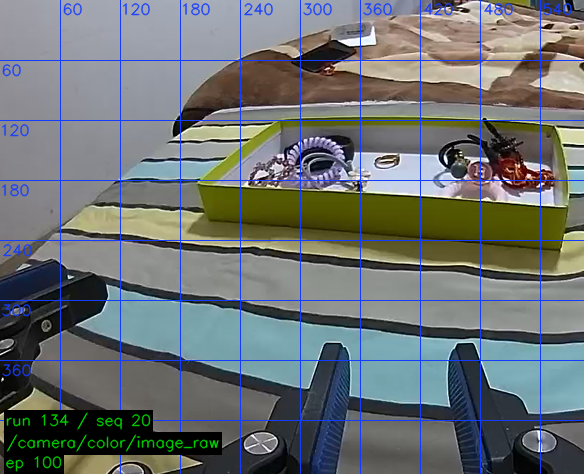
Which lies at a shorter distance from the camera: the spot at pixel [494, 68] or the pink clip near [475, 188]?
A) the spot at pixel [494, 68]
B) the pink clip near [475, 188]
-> B
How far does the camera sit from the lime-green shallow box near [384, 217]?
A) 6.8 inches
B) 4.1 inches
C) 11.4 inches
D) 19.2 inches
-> C
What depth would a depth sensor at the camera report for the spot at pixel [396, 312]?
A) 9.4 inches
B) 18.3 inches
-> A
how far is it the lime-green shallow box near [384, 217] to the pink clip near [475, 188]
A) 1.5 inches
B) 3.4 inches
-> B
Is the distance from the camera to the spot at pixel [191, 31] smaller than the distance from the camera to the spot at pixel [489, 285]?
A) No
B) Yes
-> A
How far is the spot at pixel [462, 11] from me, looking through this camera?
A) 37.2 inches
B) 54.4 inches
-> B
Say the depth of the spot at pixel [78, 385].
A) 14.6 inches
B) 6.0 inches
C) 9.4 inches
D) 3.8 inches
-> C
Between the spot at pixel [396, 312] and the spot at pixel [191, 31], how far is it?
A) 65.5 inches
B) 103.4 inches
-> A
